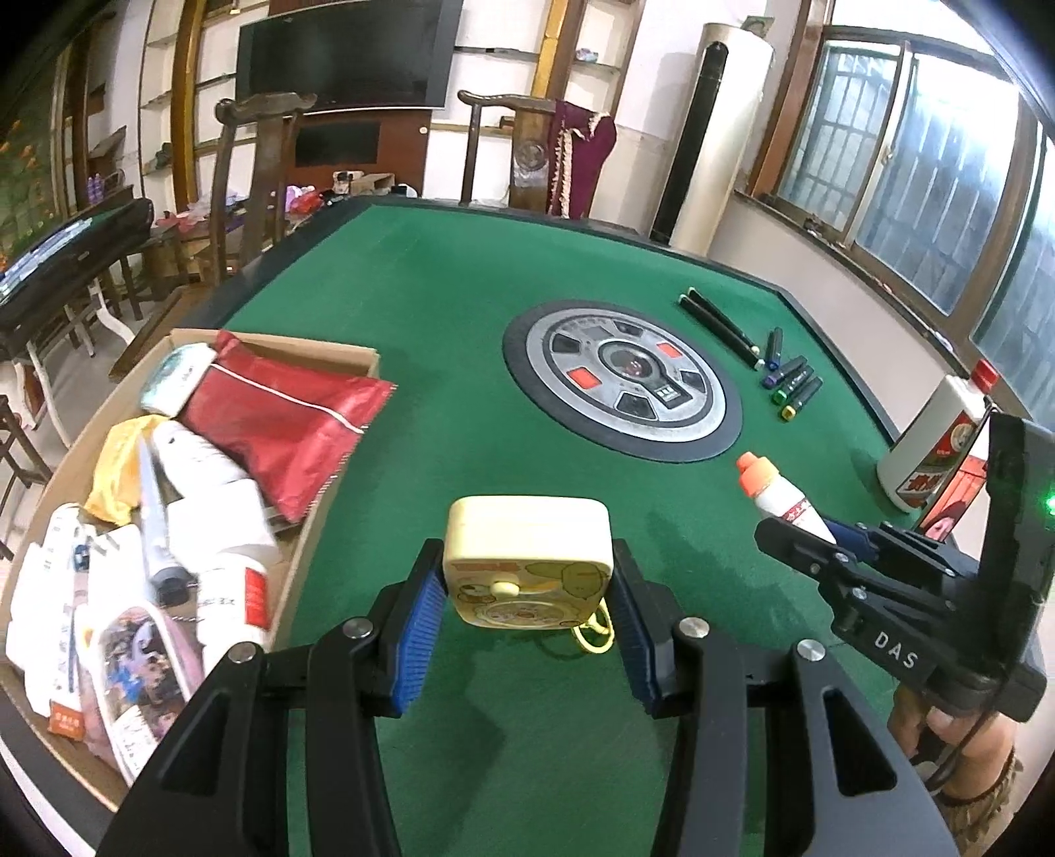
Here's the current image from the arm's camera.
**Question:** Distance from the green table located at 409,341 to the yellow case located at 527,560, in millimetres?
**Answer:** They're about 273 millimetres apart.

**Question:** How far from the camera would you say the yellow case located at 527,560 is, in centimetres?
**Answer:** Maybe 9.7 centimetres.

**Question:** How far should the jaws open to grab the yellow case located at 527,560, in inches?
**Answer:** About 1.7 inches, judging by the image.

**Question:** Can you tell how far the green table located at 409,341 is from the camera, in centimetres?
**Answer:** Around 32.4 centimetres.

